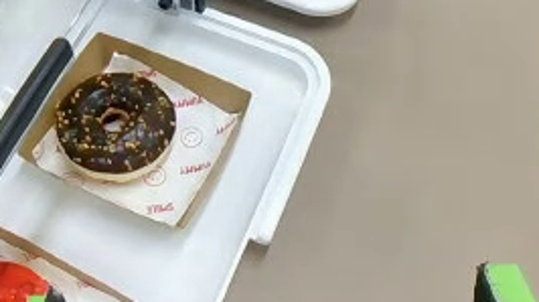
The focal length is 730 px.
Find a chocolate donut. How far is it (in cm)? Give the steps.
Location: (116, 120)
Edges: (57, 127), (175, 127)
Size in pixels = 175 - 57 = 118 px
Real size ~ 9.1 cm
Distance from the camera = focal length * real size / size in pixels = 730 * 9.1 / 118 = 56.3 cm
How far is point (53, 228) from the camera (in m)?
0.54
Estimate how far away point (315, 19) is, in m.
0.66
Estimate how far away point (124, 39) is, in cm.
62.8
